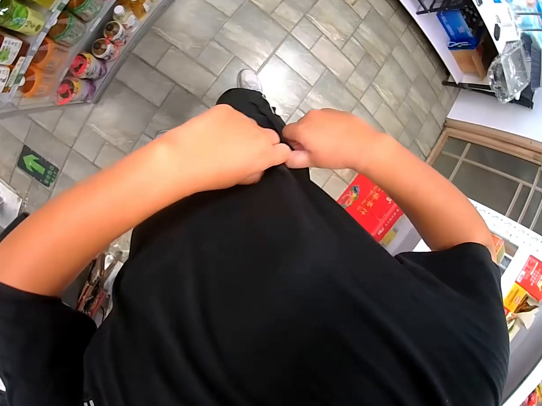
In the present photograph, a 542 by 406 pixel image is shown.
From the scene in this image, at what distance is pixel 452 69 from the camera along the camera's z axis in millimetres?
1565

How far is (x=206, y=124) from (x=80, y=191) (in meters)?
0.134

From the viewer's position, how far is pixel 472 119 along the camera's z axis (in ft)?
5.564

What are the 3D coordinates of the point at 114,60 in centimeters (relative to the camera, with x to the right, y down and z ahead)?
(-70.3, -63.5, 96.7)

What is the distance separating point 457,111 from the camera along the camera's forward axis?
5.834 feet

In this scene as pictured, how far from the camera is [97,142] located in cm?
118.6

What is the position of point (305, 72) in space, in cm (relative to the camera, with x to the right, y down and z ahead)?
(20.7, -72.9, 140.8)

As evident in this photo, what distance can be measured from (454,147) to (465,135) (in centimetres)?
14.0

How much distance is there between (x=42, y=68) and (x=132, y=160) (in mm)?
720

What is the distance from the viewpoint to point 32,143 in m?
1.057

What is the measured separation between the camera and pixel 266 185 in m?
0.307

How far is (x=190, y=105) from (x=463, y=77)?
2027mm

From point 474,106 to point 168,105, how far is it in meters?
2.214

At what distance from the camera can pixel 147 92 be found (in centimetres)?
118.1

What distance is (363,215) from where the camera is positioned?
1.513 metres

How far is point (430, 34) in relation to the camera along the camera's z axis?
1.379 metres

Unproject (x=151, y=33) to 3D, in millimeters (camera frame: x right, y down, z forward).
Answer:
(-583, -834, 1074)

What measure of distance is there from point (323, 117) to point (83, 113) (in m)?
1.302
